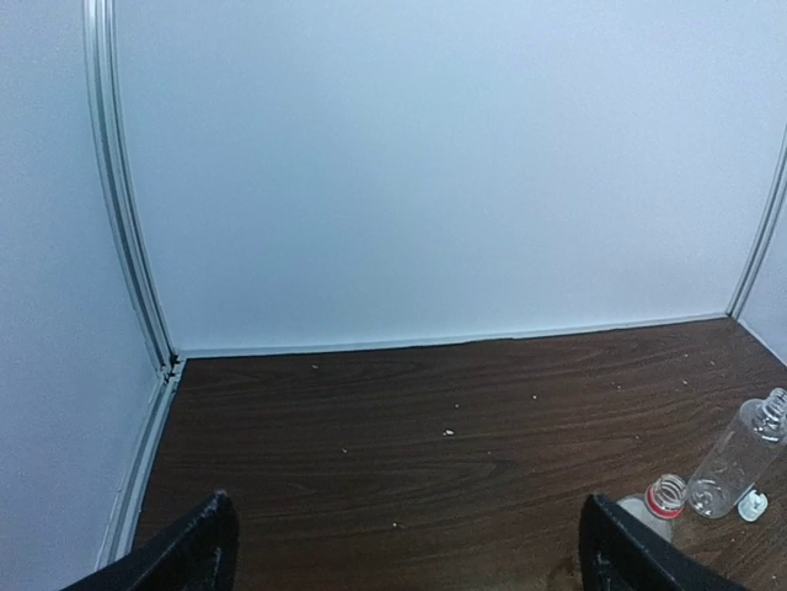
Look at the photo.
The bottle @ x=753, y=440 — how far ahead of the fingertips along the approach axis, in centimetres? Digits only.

15.6

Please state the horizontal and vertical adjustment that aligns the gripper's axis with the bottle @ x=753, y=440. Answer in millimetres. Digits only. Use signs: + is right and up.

(+345, -156)

